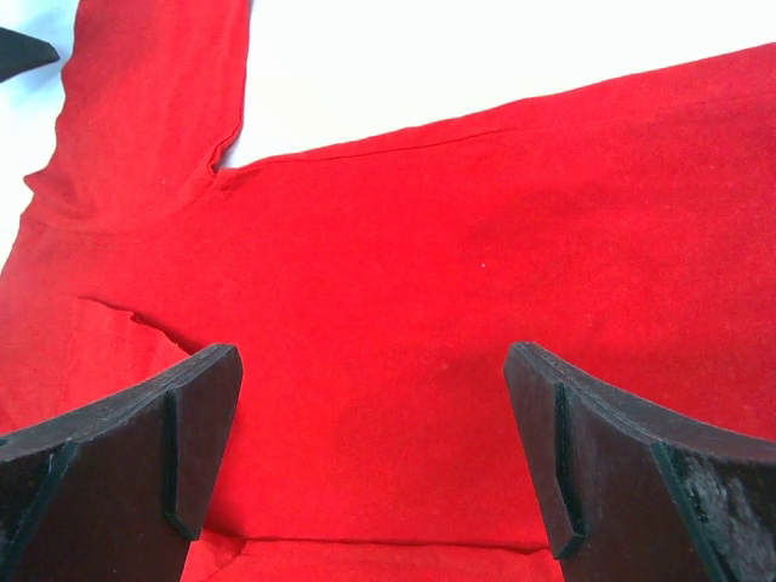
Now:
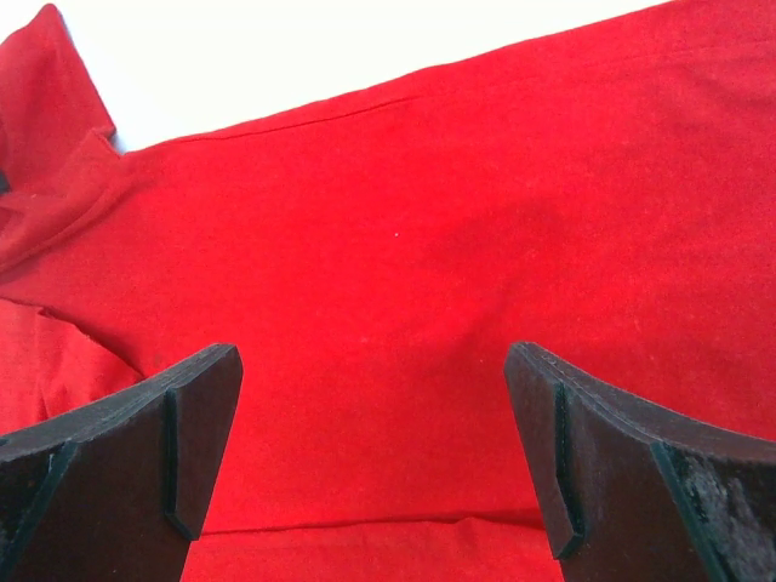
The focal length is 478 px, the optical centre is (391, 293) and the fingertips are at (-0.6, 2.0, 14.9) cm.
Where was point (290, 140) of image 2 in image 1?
[376, 163]
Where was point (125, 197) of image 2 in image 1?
[214, 208]
